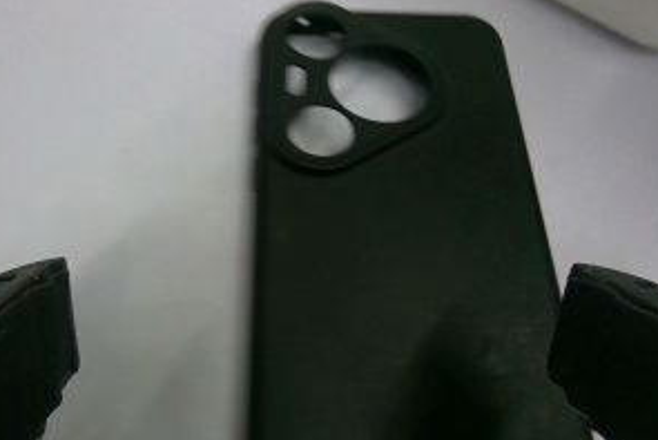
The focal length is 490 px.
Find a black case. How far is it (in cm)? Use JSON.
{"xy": [415, 432], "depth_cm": 10.9}
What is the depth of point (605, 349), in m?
0.076
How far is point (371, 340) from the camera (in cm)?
11.6
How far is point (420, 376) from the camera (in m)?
0.114
